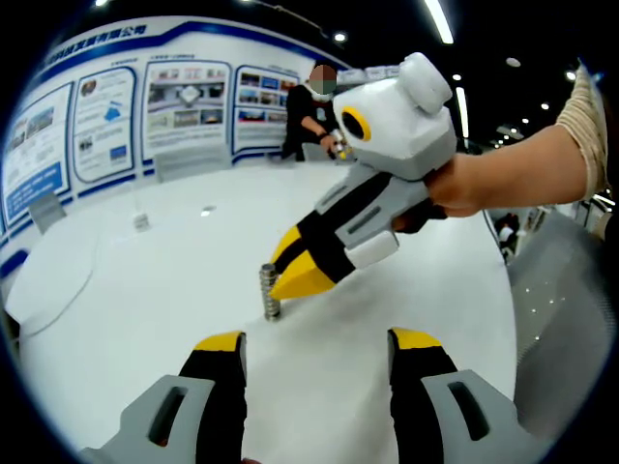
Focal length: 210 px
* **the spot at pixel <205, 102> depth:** 1.561 metres
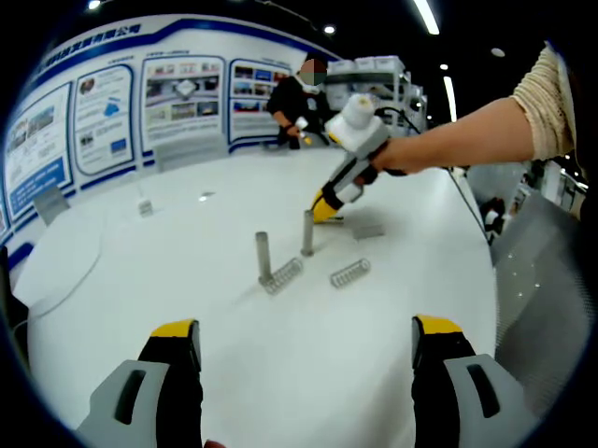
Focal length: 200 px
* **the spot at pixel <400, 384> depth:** 0.103 metres
